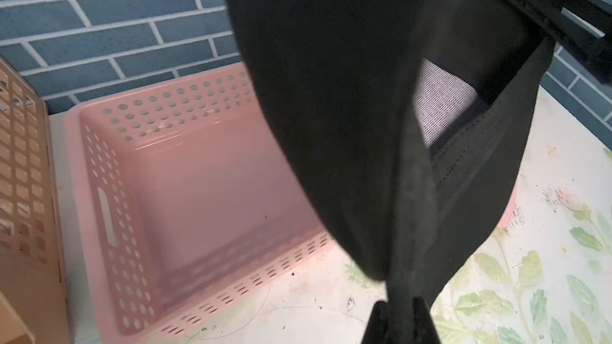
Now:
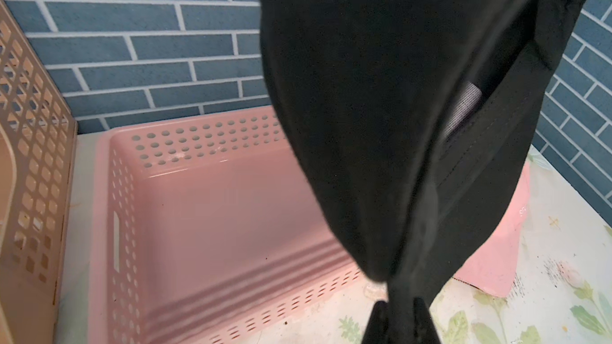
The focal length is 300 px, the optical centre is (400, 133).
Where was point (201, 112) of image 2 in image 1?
[176, 76]
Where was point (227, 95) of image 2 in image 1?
[200, 56]
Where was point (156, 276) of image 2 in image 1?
[157, 245]
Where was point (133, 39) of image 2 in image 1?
[80, 2]
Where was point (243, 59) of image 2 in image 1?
[209, 13]
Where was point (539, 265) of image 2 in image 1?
[538, 193]
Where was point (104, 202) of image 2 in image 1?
[85, 180]
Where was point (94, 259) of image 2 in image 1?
[86, 236]
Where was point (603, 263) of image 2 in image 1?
[602, 185]
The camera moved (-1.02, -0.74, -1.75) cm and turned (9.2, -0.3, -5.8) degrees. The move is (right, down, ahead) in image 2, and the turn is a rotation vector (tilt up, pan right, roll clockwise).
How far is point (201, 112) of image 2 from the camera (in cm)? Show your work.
Same point in image 1: (176, 76)
Lens distortion: small
With the camera's turn undone = (176, 76) rotated by (-9.2, 0.3, 5.8) degrees = (188, 103)
Disparity in x = 188 − 201 = -13 px
Pixels from centre = 188 − 400 = -212 px
Depth = (focal length × move right − pixels from centre × move ahead) / disparity = (300 × (-1.02) − (-212) × (-1.75)) / (-13) = (-306 − 371) / (-13) = -677 / (-13) = 52.1 cm
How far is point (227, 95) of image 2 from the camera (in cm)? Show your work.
Same point in image 1: (200, 56)
Lens distortion: small
With the camera's turn undone = (200, 56) rotated by (-9.2, 0.3, 5.8) degrees = (215, 87)
Disparity in x = 215 − 227 = -12 px
Pixels from centre = 215 − 400 = -185 px
Depth = (focal length × move right − pixels from centre × move ahead) / disparity = (300 × (-1.02) − (-185) × (-1.75)) / (-12) = (-306 − 323.75) / (-12) = -629.75 / (-12) = 52.5 cm
